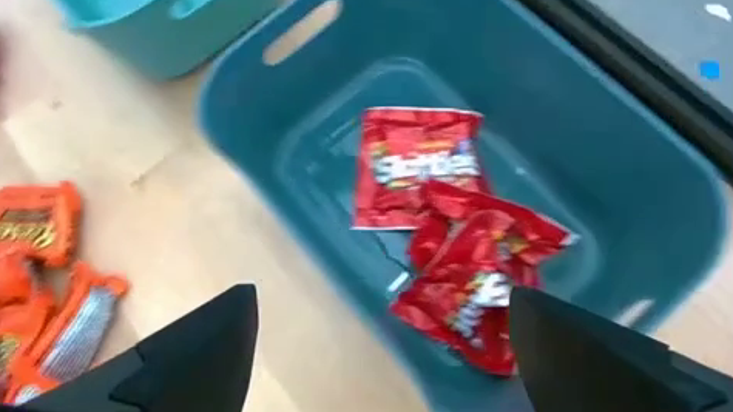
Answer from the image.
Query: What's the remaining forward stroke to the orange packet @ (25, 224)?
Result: 17.5 centimetres.
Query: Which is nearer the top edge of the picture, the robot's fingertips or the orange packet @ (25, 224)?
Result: The orange packet @ (25, 224).
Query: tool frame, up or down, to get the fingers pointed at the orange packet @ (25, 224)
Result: Down.
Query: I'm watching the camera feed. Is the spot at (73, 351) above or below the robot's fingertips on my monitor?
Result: Below.
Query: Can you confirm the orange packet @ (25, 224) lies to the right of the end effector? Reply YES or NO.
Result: NO.
